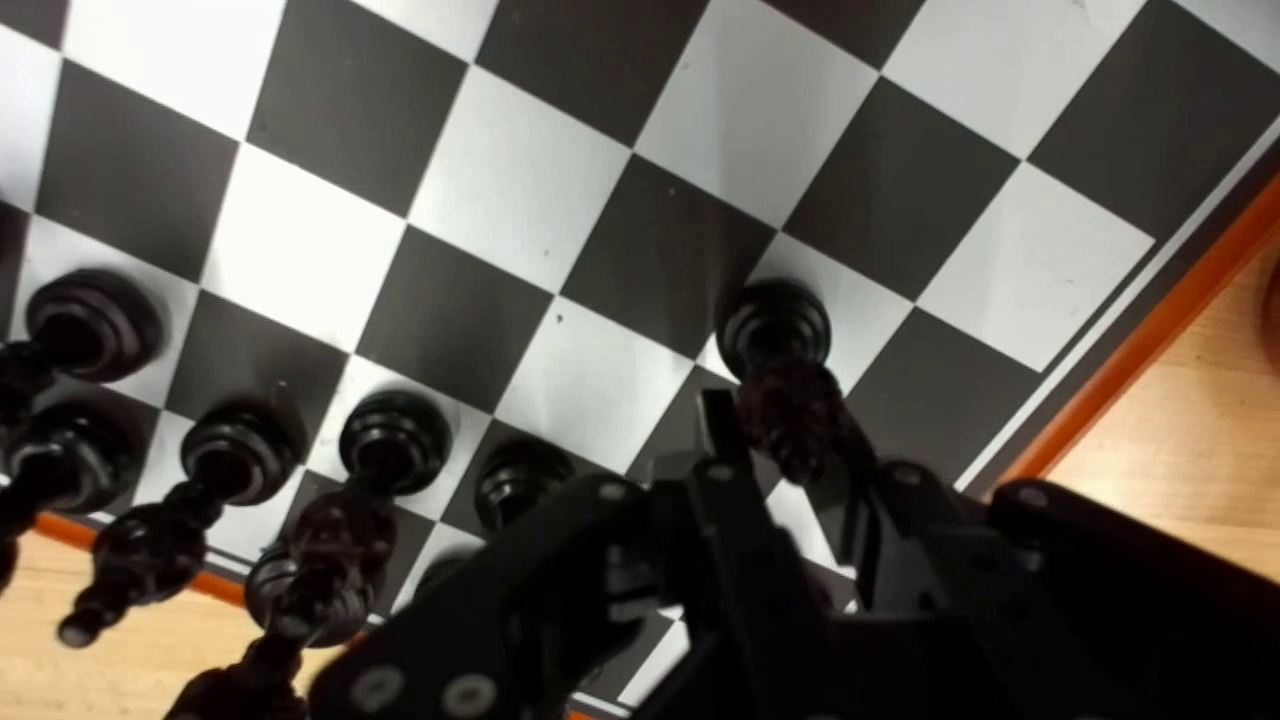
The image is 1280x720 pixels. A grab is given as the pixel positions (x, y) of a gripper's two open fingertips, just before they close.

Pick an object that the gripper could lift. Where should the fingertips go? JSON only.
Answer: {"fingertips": [[63, 532], [279, 534]]}

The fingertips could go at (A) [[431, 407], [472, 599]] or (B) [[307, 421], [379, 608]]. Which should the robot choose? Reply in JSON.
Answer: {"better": "B", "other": "misses"}

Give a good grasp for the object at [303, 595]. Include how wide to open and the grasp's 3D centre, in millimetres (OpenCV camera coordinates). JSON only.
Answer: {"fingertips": [[310, 449], [402, 584]], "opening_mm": 40, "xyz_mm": [-64, 36, 166]}

